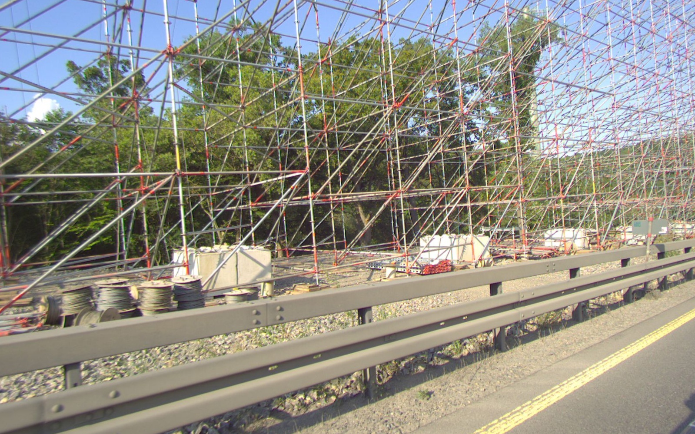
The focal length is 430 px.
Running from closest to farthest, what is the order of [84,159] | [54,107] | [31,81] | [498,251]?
[31,81] → [498,251] → [84,159] → [54,107]

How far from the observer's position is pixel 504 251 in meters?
15.1

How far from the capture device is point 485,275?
1061cm

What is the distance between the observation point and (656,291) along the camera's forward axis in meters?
7.38

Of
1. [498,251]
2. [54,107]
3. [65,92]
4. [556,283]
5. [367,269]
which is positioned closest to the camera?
[65,92]

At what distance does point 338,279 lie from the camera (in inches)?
420

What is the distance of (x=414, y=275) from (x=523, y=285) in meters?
2.59

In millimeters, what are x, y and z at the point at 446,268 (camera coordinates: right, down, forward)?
(2688, 1341, 11605)

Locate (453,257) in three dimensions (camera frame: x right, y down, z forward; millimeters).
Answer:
(3269, 1187, 13165)

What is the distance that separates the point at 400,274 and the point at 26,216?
3325cm

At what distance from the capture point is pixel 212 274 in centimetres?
859

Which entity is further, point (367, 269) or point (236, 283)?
point (367, 269)

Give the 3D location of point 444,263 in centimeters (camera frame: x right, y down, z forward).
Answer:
(261, 119, 1155)

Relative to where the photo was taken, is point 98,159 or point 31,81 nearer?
point 31,81

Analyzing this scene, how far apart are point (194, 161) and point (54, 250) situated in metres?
18.8

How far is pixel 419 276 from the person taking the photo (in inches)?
414

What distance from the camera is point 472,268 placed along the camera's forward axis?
1174cm

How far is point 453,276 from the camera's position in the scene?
10.7 m

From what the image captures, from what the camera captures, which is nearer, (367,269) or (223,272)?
(223,272)

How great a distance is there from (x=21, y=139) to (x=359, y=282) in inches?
1158

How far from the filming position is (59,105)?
28.6 meters

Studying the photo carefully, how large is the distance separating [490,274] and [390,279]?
266 cm

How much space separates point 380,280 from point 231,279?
3.45 meters
